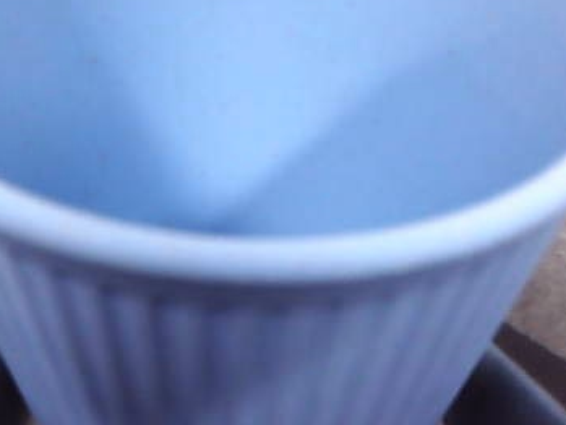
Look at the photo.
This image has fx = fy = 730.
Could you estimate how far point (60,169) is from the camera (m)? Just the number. 0.110
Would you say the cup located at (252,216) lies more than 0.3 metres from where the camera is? nope
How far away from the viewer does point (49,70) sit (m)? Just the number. 0.103
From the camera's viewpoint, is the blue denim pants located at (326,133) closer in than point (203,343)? no blue denim pants visible
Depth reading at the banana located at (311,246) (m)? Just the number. no banana visible
